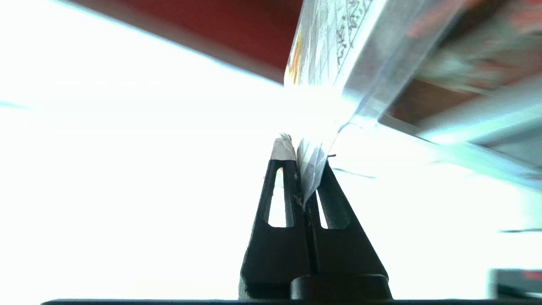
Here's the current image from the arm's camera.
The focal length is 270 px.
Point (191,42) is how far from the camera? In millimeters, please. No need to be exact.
265 mm
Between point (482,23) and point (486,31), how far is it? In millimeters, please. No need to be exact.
11 mm
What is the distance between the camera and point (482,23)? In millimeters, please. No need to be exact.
318 mm
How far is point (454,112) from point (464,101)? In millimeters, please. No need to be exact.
18 mm
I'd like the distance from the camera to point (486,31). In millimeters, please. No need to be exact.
315 mm
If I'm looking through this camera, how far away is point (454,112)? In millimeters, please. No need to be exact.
368 mm
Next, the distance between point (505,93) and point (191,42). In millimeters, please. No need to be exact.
366 mm
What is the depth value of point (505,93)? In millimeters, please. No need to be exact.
327 mm
